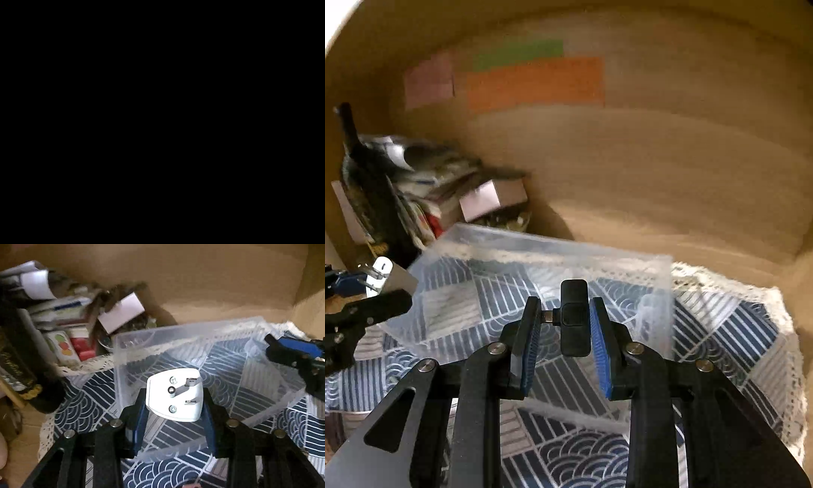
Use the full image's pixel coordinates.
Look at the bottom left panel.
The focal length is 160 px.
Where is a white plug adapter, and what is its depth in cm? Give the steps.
Pixel: (174, 397)
Opposite edges: (145, 393), (203, 396)
Span in the image = √((203 - 145)² + (396 - 393)²) = 58 px
Actual span ≈ 3.9 cm
Distance = focal length × actual span / span in the image = 160 × 3.9 / 58 = 10.8 cm
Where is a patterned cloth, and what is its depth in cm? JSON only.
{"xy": [91, 405], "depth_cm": 19.3}
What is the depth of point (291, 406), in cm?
20.4
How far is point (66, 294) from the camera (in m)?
0.18
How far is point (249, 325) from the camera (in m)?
0.27
